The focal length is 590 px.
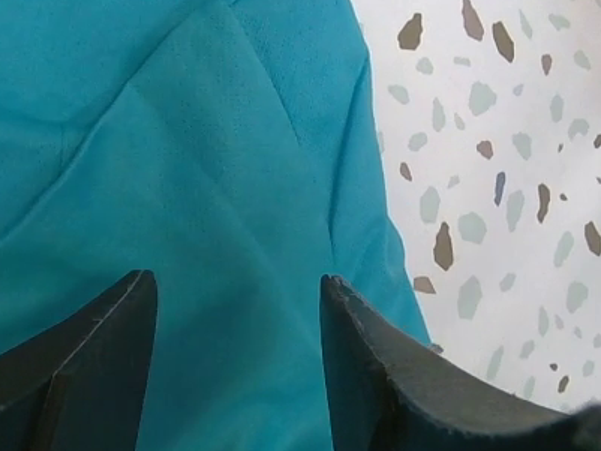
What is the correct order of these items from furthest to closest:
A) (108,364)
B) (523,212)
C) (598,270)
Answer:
(598,270) → (523,212) → (108,364)

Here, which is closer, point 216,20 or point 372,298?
point 216,20

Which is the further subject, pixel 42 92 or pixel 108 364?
pixel 42 92

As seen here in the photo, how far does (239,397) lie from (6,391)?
0.11m

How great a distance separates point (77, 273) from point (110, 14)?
7.8 centimetres

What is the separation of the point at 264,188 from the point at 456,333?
126mm

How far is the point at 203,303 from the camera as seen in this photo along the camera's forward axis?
175mm

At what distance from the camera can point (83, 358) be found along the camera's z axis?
3.49 inches

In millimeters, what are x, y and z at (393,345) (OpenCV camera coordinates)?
(15, 20, 98)

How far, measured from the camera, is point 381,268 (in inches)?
8.47

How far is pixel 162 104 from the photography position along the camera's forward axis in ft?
0.56

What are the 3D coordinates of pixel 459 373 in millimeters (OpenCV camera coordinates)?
(23, 22, 88)

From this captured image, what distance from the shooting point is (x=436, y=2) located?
253mm

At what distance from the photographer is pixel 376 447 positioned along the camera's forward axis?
0.08 m

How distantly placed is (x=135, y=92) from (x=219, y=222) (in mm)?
46

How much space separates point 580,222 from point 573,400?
0.09m

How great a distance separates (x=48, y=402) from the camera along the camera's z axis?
7.5 centimetres

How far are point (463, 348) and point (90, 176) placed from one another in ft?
0.59

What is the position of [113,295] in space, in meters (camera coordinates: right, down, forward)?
(-0.039, 0.015, 0.121)

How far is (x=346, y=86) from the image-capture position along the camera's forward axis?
0.21m

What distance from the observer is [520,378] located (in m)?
0.29

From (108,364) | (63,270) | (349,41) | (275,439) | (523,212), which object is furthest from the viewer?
(523,212)

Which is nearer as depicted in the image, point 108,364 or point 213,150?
point 108,364
